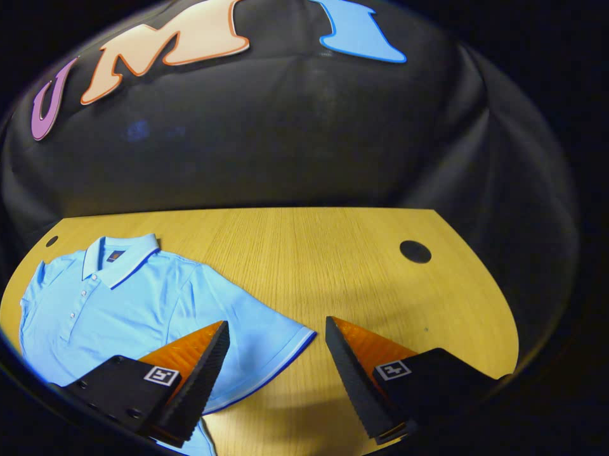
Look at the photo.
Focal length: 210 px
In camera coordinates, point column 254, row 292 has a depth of 23 cm.
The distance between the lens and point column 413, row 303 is 22 cm.
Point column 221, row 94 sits 24 cm from the camera.
